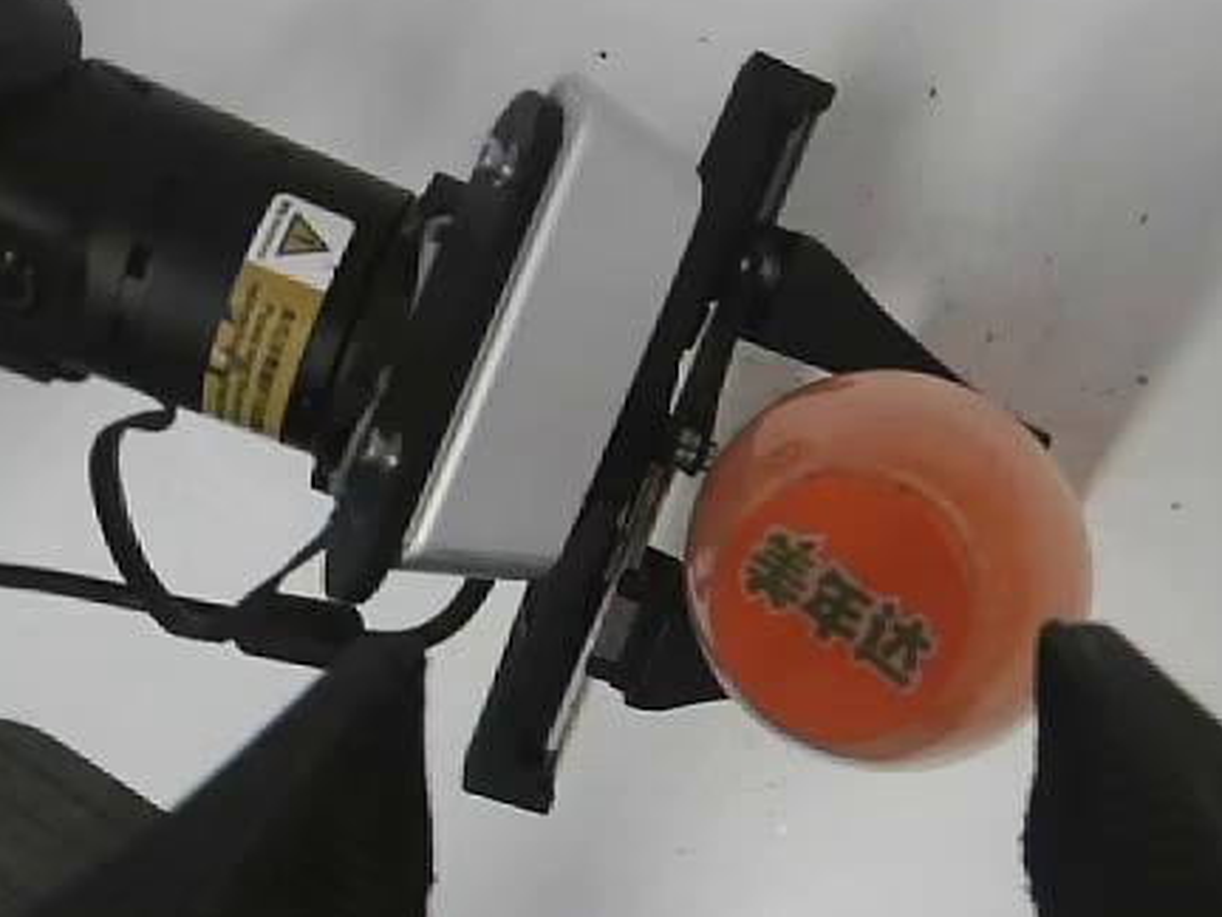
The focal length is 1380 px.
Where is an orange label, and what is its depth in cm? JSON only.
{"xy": [844, 578], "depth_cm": 14.6}
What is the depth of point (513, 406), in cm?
19.1
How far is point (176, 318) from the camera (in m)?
0.246
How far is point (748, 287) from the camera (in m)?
0.271
